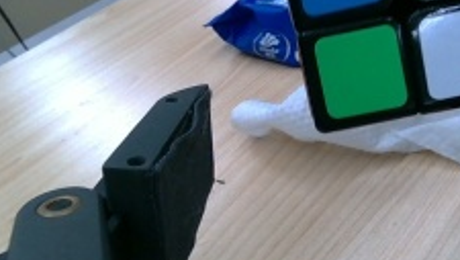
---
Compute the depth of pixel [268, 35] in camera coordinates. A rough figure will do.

Approx. 29 cm

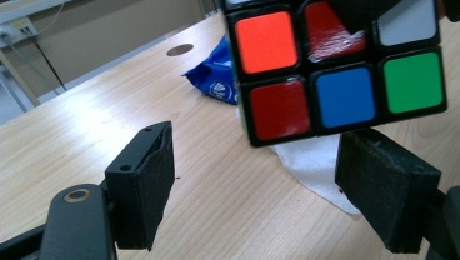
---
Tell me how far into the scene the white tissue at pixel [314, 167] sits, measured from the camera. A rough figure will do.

Approx. 20 cm

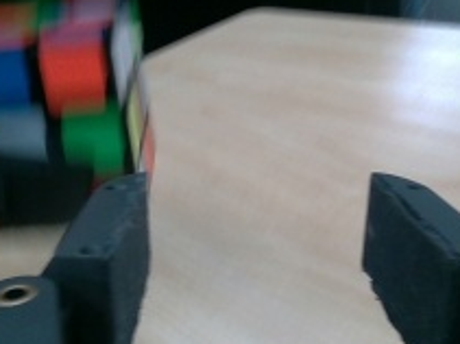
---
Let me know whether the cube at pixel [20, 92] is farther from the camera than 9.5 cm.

Yes

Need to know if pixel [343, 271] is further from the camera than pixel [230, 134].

No

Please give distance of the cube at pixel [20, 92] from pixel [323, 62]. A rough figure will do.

Approx. 35 cm

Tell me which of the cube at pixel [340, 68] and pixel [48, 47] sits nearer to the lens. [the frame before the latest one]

The cube at pixel [340, 68]

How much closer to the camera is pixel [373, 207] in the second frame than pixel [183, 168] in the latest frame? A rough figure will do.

25 cm

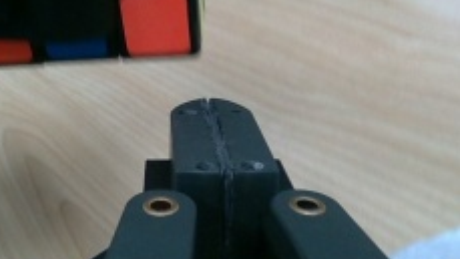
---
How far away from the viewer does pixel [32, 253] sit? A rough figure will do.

Approx. 19 cm

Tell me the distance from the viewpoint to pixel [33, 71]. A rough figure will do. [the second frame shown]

Approx. 130 cm

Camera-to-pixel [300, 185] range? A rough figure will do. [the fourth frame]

Approx. 19 cm

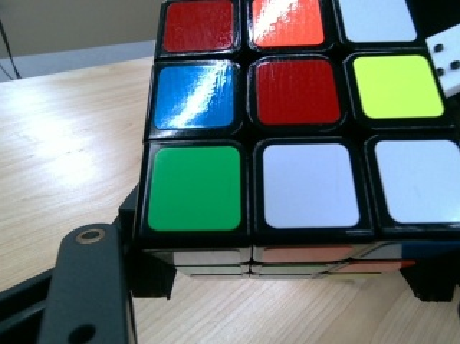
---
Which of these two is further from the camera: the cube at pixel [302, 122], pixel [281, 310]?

Pixel [281, 310]

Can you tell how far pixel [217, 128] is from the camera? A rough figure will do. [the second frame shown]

Approx. 27 cm

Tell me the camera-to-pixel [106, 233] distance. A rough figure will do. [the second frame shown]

Approx. 5 cm

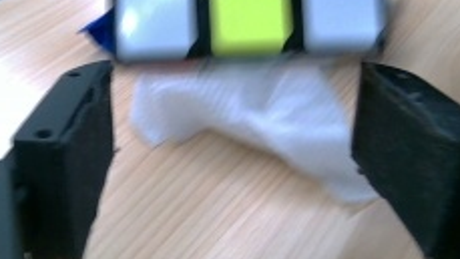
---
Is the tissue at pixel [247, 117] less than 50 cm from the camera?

Yes

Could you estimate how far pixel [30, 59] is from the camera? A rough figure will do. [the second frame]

Approx. 128 cm

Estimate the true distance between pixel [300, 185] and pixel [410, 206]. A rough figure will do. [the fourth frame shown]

Approx. 4 cm

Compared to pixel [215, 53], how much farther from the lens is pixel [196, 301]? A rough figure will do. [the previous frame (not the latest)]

Approx. 11 cm

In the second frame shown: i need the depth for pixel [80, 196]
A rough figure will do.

Approx. 7 cm

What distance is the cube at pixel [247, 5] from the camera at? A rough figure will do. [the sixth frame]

Approx. 10 cm

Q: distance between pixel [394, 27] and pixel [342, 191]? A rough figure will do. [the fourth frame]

Approx. 12 cm

